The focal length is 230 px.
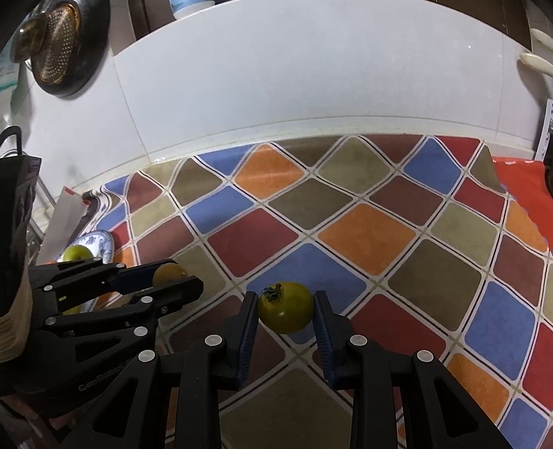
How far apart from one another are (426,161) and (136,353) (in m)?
0.334

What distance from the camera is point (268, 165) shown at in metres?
0.282

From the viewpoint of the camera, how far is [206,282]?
186mm

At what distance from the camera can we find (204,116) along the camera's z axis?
0.283m

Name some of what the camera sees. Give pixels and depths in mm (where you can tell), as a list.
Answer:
- dark stem cap (272, 293): 106 mm
- strainer (57, 46)

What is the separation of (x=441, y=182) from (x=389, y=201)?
0.091 metres

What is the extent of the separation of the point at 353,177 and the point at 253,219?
0.129m

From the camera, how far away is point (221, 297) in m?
0.172

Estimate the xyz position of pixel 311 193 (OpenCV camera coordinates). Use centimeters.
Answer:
(3.9, -3.5, 25.4)

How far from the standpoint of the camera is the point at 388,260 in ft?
0.553

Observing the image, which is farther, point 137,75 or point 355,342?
point 137,75

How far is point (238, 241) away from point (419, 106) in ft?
0.970

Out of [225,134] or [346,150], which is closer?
[346,150]

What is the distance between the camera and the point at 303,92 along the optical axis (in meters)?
0.254

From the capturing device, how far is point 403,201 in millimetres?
217

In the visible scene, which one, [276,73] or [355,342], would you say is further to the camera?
[276,73]

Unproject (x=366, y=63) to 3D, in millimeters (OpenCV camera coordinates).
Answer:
(108, -203, 214)

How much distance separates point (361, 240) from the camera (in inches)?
7.46
